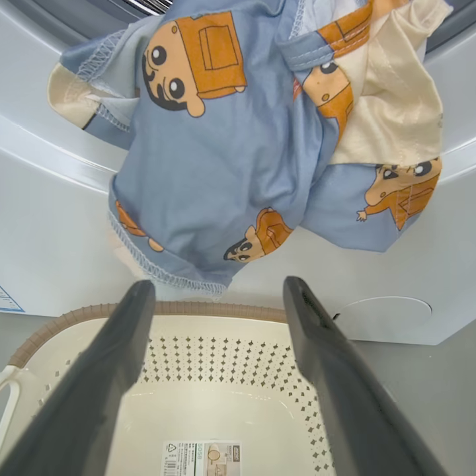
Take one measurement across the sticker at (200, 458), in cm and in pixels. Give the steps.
Real size ≈ 8.0 cm
Endpoints: (162, 458), (240, 458)
Apparent size = 240 - 162 = 78 px
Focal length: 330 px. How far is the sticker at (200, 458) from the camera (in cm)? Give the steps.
Distance from the camera = focal length × real size / apparent size = 330 × 8.0 / 78 = 33.8 cm
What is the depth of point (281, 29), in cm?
14.0
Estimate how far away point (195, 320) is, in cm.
29.6
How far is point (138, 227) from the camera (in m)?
0.159
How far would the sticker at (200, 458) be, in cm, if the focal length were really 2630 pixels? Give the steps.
Distance from the camera = focal length × real size / apparent size = 2630 × 8.0 / 78 = 269.7 cm
